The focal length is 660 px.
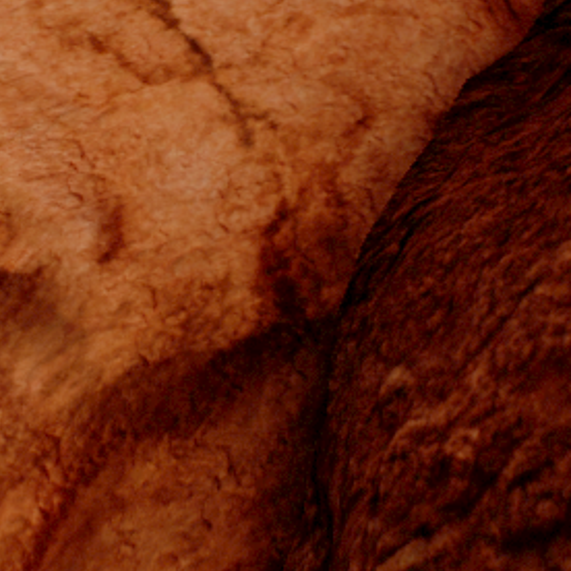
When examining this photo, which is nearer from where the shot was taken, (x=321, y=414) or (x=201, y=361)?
(x=201, y=361)

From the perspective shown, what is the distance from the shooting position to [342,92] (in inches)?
174

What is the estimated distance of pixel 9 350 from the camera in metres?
3.77

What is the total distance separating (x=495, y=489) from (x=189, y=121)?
256 centimetres

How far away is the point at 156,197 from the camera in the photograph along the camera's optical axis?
3987 mm

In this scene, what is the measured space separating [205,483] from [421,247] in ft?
6.09

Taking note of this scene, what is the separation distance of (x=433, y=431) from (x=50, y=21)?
3.22m

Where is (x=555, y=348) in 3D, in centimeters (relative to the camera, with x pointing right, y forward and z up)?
(92, 265, -19)

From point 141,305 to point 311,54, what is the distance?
6.60 feet

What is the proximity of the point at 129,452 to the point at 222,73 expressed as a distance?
2413 millimetres

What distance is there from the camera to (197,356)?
4.07 metres

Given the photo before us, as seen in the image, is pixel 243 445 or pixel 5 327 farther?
pixel 243 445

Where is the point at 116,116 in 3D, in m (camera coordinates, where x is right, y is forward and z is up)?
(-1.05, 3.93, 1.05)

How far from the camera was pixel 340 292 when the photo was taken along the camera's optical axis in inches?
174

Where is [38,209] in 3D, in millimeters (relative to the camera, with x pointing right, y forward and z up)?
(-1463, 3720, 438)

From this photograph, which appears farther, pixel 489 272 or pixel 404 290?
pixel 404 290

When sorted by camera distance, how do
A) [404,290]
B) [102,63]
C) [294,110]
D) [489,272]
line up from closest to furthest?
[489,272] < [404,290] < [102,63] < [294,110]

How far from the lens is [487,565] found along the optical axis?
2.76 m

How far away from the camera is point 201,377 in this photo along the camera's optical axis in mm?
4083

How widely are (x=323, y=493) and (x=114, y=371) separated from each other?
4.54ft

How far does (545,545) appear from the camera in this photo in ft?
8.40

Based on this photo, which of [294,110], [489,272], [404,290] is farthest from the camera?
[294,110]

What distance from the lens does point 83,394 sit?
390 cm
